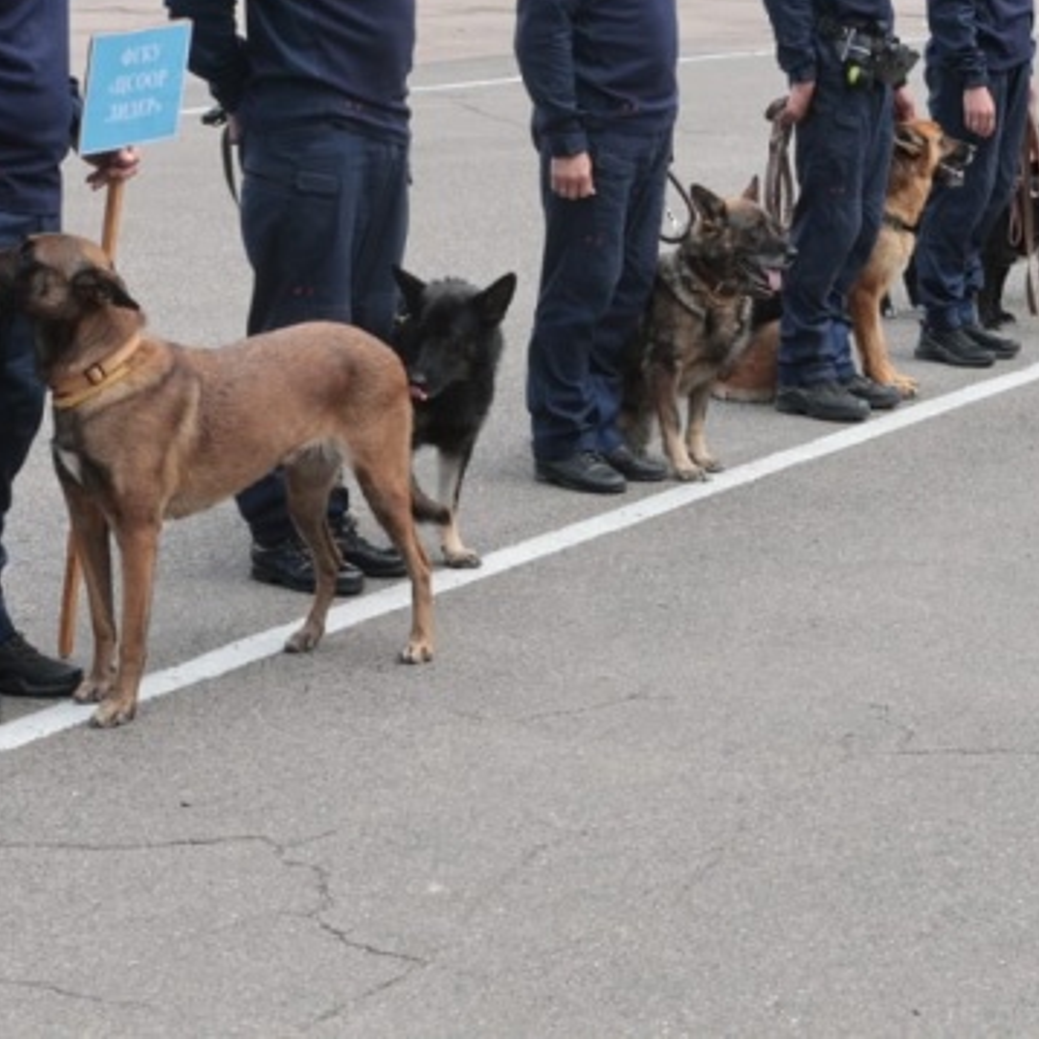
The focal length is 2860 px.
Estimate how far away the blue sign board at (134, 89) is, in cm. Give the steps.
Edges: (136, 29), (136, 146)
True span ≈ 26.5 cm
Apparent span = 146 - 29 = 117 px
Depth = focal length · true span / apparent span = 2860 · 26.5 / 117 = 647.8 cm
